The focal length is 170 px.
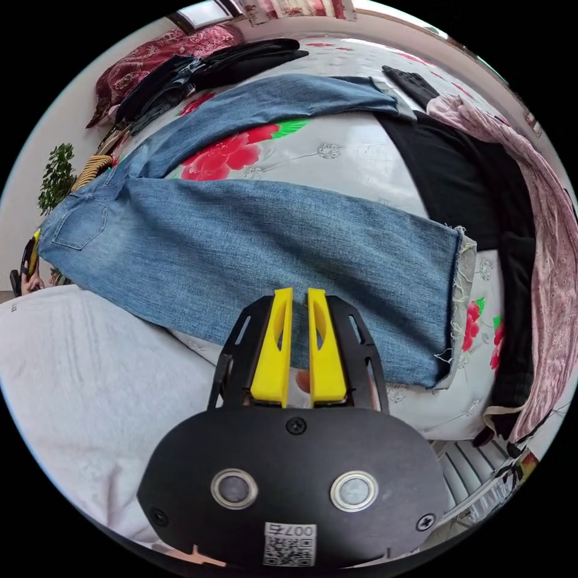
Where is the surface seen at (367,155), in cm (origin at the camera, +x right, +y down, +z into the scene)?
(12.3, -22.3, 19.7)

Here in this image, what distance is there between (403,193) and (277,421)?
0.966 ft

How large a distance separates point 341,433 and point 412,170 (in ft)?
1.102

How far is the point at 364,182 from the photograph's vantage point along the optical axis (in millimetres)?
199

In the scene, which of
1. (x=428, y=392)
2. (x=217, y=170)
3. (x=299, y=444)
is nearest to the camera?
(x=299, y=444)

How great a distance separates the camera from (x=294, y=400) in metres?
0.218

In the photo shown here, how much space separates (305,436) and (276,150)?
0.341 metres

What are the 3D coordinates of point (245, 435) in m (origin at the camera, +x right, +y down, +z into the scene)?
(-0.014, 0.044, 0.041)

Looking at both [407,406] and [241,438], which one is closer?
[241,438]

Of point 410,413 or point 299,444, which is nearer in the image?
point 299,444

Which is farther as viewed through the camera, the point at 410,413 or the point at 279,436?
the point at 410,413

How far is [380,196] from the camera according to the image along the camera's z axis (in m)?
0.196

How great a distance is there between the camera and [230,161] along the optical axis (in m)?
0.238

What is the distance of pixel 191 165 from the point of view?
25.8cm

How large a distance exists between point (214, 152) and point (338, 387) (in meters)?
0.414

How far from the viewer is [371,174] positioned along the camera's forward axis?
19.7 centimetres

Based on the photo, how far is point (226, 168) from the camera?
23.9cm

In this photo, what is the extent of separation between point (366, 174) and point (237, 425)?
300mm

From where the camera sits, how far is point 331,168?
0.207 m

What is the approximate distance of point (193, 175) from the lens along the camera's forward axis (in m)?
0.254

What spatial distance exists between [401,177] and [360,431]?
0.308 metres

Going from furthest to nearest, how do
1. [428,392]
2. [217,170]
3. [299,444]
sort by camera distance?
[217,170]
[428,392]
[299,444]

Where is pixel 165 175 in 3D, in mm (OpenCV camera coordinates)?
(-297, -284, 272)
